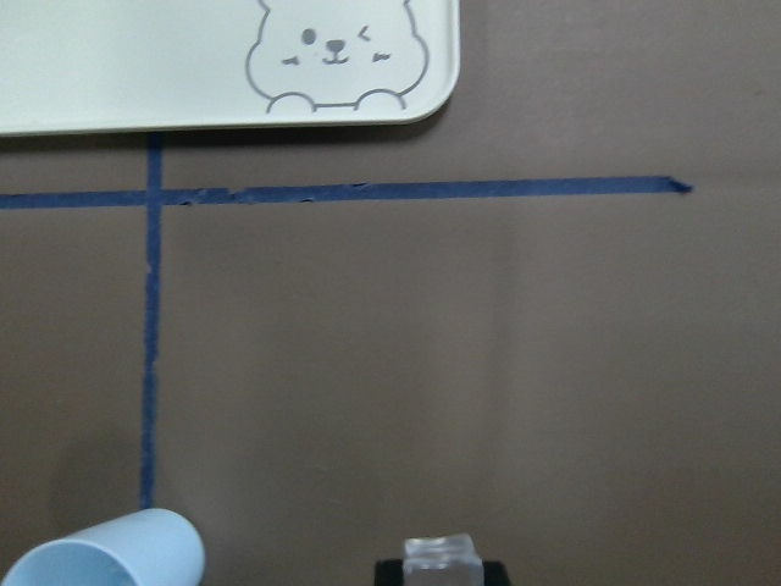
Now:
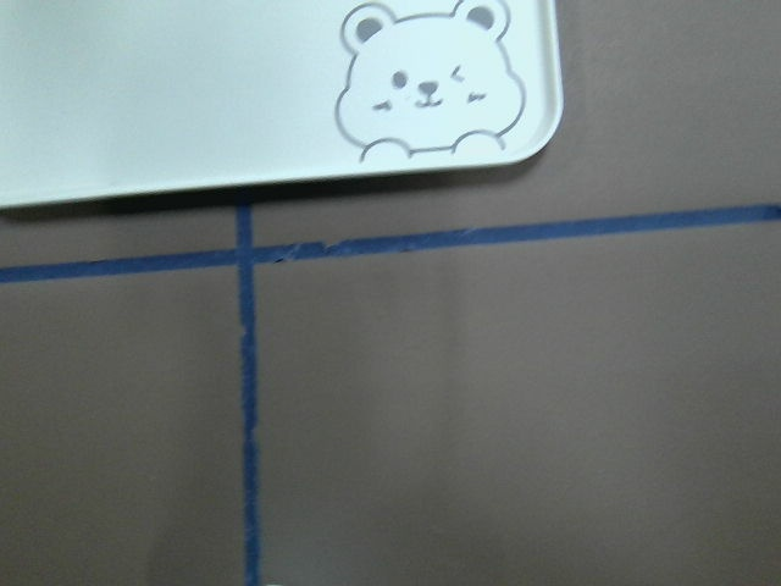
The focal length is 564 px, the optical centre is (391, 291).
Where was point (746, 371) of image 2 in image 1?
out of view
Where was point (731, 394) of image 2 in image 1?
out of view
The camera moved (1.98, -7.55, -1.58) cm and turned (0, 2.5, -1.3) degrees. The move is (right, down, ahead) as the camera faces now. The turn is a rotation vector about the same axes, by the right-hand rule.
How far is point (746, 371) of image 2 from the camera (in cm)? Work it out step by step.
Match in image 1: out of view, so can't triangulate
Depth by eye ≈ 32.9 cm
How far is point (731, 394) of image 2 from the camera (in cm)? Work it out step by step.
Match in image 1: out of view, so can't triangulate
Depth by eye ≈ 32.9 cm
